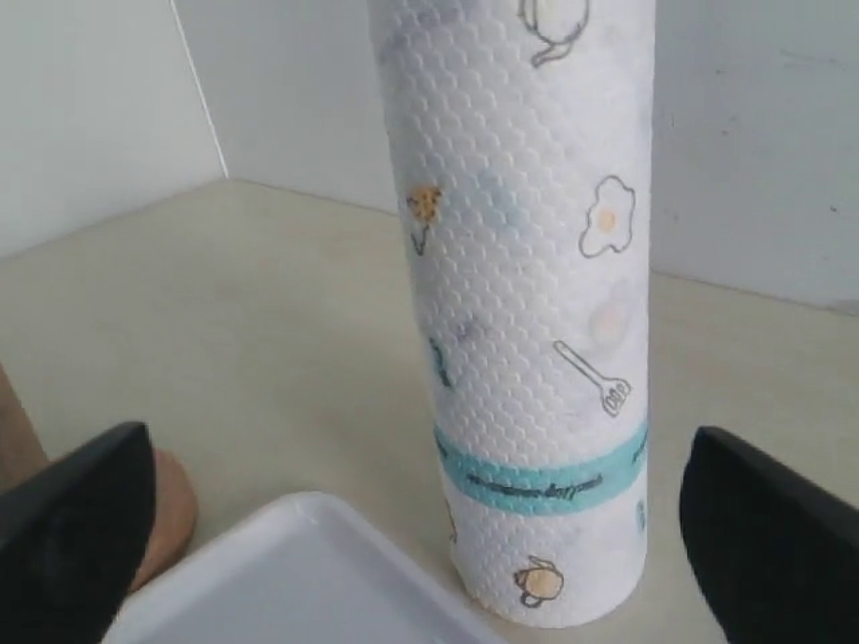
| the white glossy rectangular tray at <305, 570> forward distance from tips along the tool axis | 13.2 centimetres |
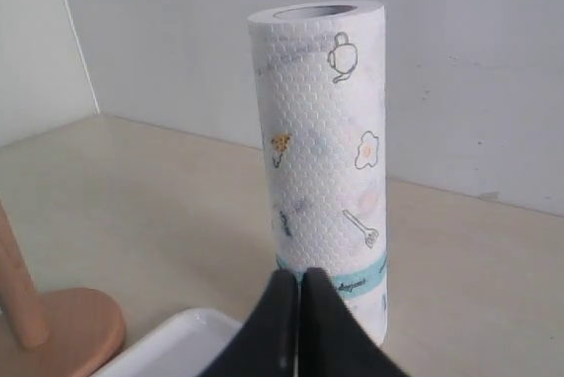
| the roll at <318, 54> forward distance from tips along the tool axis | 16.4 centimetres |
